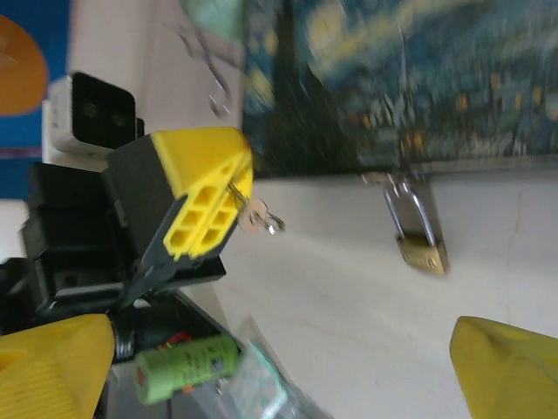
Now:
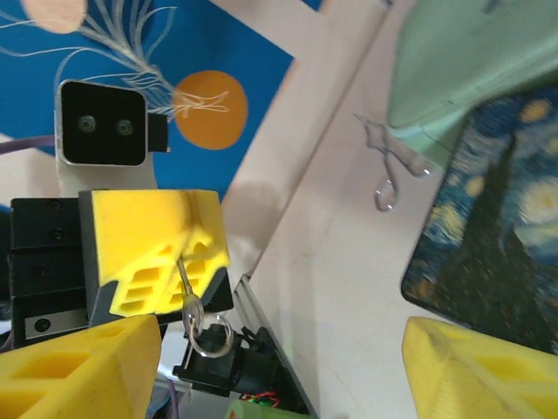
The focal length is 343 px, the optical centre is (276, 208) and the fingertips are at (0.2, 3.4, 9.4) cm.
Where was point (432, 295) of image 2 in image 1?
[263, 162]
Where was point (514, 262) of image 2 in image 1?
[315, 97]
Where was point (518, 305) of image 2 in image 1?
[327, 135]
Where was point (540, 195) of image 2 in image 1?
[319, 21]
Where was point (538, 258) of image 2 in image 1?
[332, 86]
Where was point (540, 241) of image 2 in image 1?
[330, 67]
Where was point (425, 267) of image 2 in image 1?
[252, 141]
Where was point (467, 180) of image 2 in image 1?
[263, 38]
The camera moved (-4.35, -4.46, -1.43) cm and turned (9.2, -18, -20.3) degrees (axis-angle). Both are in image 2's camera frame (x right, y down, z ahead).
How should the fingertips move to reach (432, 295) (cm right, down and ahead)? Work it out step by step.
In image 1: (263, 162)
Lens distortion: small
Without the rotation = (263, 162) rotated by (-9.2, 18, 20.3) degrees = (379, 234)
Shift in y = 234 − 295 = -61 px
Pixels from centre = 234 − 208 = 26 px
Depth = (focal length × move down − pixels from centre × move ahead) / shift = (343 × (-4.46) − 26 × (-1.43)) / (-61) = (-1529.78 − (-37.18)) / (-61) = -1492.6 / (-61) = 24.5 cm
Right of the camera ≈ 11.3 cm
Down from the camera ≈ 6.3 cm
From the fingertips = (right, down, depth) − fingertips = (11.3, 6.3, 24.5) − (0.2, 3.4, 9.4) = (11.1, 2.9, 15.1) cm
Would closing now pinch that exact spot? no
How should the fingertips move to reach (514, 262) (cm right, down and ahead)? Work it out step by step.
In image 1: (315, 97)
Lens distortion: small
Without the rotation = (315, 97) rotated by (-9.2, 18, 20.3) degrees = (457, 188)
Shift in y = 188 − 262 = -74 px
Pixels from centre = 188 − 208 = -20 px
Depth = (focal length × move down − pixels from centre × move ahead) / shift = (343 × (-4.46) − (-20) × (-1.43)) / (-74) = (-1529.78 − 28.6) / (-74) = -1558.38 / (-74) = 21.1 cm
Right of the camera ≈ 14.9 cm
Down from the camera ≈ 3.4 cm
From the fingertips = (right, down, depth) − fingertips = (14.9, 3.4, 21.1) − (0.2, 3.4, 9.4) = (14.7, 0.0, 11.7) cm
Would closing now pinch that exact spot? no
